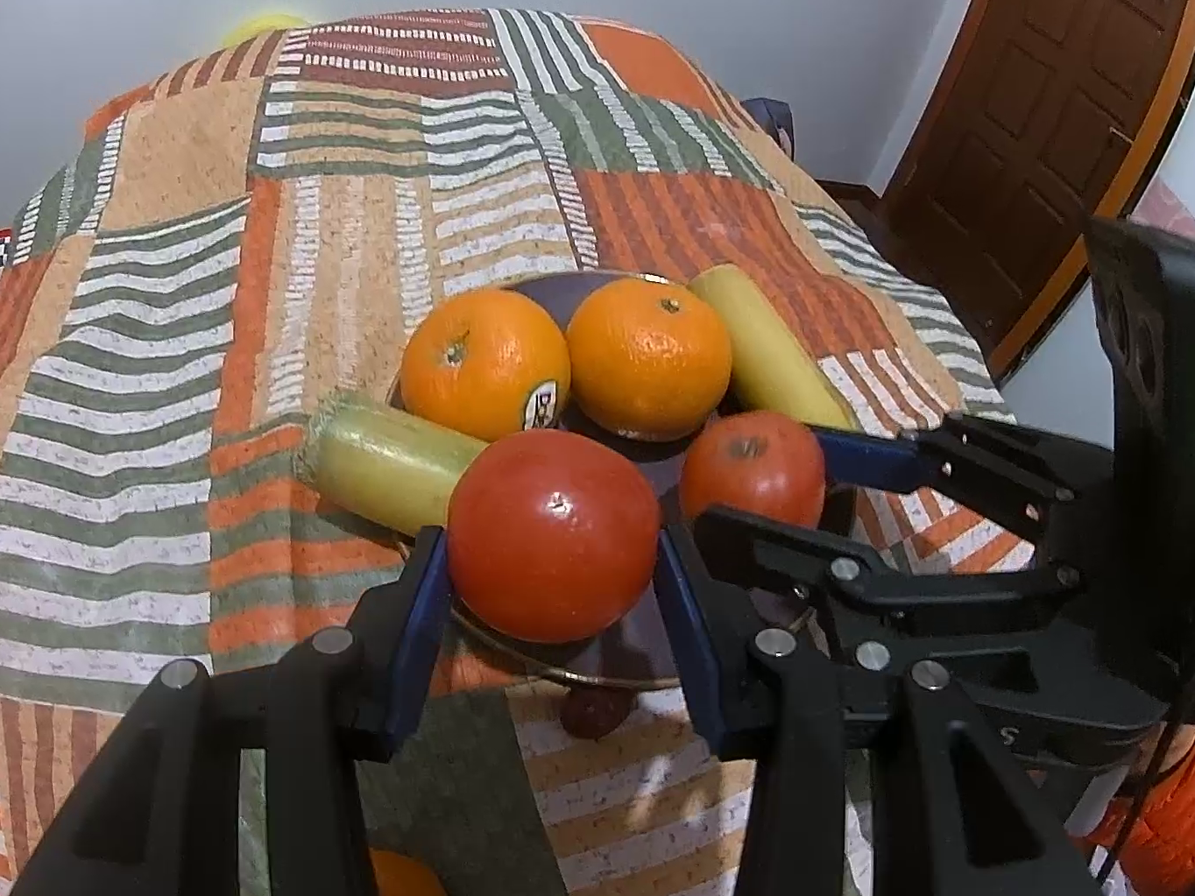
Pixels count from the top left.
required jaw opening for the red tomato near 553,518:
43 mm.
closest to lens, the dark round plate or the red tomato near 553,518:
The red tomato.
